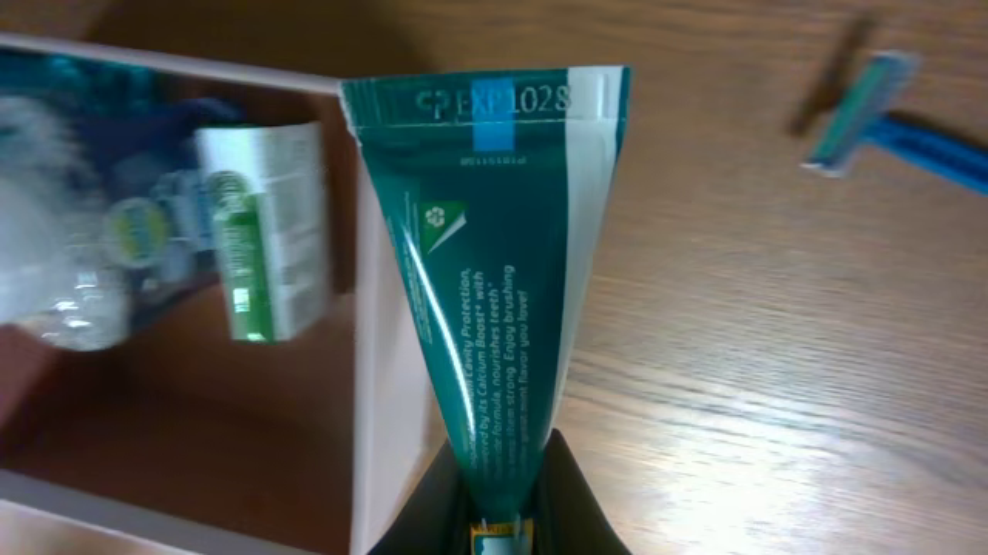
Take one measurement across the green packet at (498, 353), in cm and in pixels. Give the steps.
True span: about 6.3 cm
Edge pixels: (485, 73), (507, 521)
Span in pixels = sqrt((507 - 485)^2 + (521 - 73)^2) = 449 px
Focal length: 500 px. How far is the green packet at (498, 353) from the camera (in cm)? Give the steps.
Depth = focal length * true span / span in pixels = 500 * 6.3 / 449 = 7.0 cm
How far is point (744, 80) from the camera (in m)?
0.19
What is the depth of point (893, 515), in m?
0.24
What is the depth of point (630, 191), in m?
0.22
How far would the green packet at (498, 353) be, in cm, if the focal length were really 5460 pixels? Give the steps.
Depth = focal length * true span / span in pixels = 5460 * 6.3 / 449 = 76.6 cm
